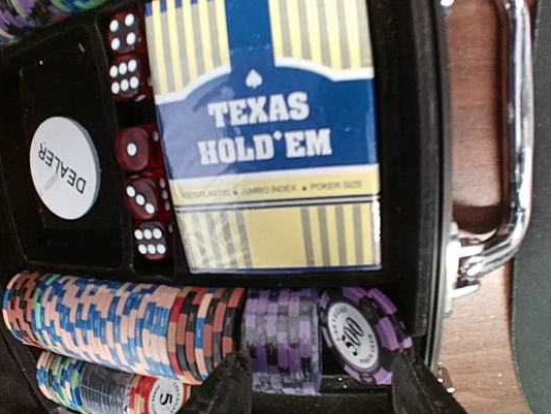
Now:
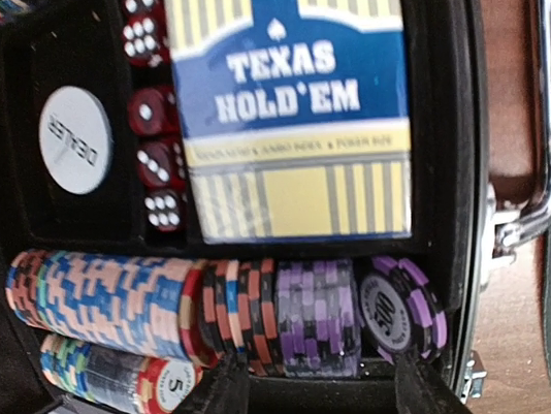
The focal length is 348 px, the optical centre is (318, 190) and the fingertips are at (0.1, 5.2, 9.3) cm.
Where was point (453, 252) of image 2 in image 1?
[417, 287]
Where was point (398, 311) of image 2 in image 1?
[366, 334]
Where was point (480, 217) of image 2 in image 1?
[443, 255]
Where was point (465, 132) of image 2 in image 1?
[429, 182]
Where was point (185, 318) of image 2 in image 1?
[173, 342]
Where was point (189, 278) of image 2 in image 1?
[176, 305]
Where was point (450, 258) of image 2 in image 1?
[414, 292]
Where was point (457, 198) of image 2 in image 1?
[420, 241]
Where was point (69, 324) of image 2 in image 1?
[65, 345]
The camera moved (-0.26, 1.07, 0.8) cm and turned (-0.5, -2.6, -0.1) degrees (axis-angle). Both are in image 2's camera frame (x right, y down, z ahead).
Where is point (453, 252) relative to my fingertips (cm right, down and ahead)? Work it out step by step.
Match in image 1: (417, 287)
Lens distortion: too large to triangulate
Estimated depth ~ 8.4 cm
Right of the camera ~ 3.5 cm
Down from the camera ~ 1.6 cm
Offset = (right, down, depth) - fingertips = (3.5, 1.6, 8.4) - (0.1, 5.2, 9.3) = (3.4, -3.6, -0.9) cm
Between the fingers? no
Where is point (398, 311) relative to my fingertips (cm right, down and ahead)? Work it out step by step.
Match in image 1: (366, 334)
Lens distortion: too large to triangulate
Estimated depth ~ 9.5 cm
Right of the camera ~ 2.3 cm
Down from the camera ~ 3.5 cm
Offset = (right, down, depth) - fingertips = (2.3, 3.5, 9.5) - (0.1, 5.2, 9.3) = (2.2, -1.7, 0.2) cm
Between the fingers? maybe
